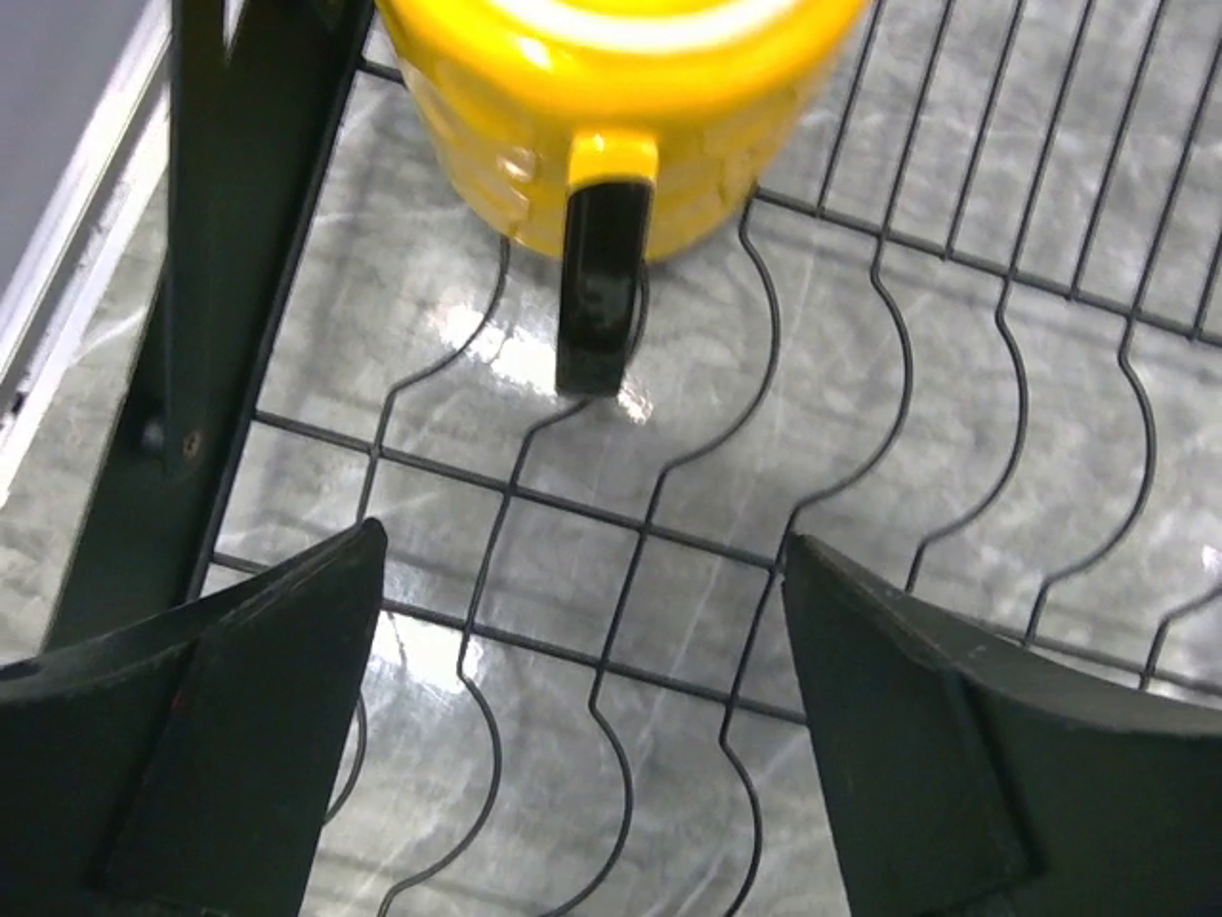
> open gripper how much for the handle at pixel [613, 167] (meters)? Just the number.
0.013
